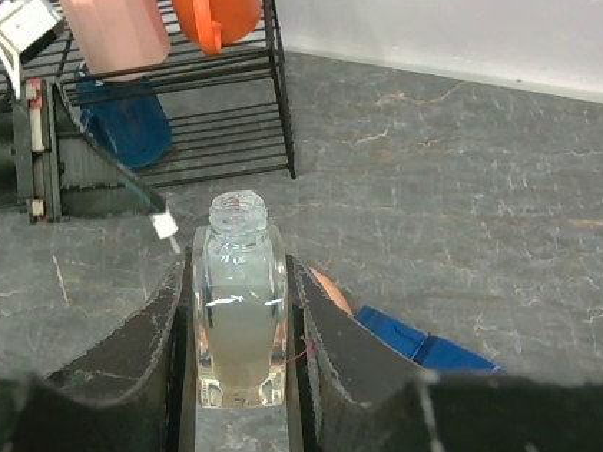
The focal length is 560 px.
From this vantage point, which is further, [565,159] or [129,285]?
[565,159]

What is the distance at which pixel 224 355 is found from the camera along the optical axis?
12.0 centimetres

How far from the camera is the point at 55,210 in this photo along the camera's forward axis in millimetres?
369

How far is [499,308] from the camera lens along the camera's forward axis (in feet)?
1.60

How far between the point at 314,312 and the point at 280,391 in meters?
0.03

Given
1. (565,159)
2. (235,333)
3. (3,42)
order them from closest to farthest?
(235,333)
(3,42)
(565,159)

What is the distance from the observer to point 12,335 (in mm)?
516

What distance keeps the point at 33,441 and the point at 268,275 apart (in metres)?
0.09

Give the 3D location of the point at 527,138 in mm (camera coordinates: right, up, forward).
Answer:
(232, 91, 592)

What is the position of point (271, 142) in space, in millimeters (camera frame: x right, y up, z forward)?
(-34, 94, 624)

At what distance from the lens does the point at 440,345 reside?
0.43 m

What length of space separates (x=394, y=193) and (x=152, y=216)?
0.25 m

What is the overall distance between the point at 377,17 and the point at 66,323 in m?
0.49

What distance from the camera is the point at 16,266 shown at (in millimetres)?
561

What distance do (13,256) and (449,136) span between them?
47.8cm

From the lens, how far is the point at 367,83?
2.179 ft

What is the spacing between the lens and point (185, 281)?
0.12 metres

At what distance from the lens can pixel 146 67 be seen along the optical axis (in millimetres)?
468

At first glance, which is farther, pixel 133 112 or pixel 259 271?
pixel 133 112

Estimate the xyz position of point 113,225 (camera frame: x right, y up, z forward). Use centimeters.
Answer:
(-19.9, 0.1, 58.0)

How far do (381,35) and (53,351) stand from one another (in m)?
0.51

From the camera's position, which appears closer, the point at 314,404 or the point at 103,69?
the point at 314,404

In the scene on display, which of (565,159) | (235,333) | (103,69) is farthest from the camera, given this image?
(565,159)
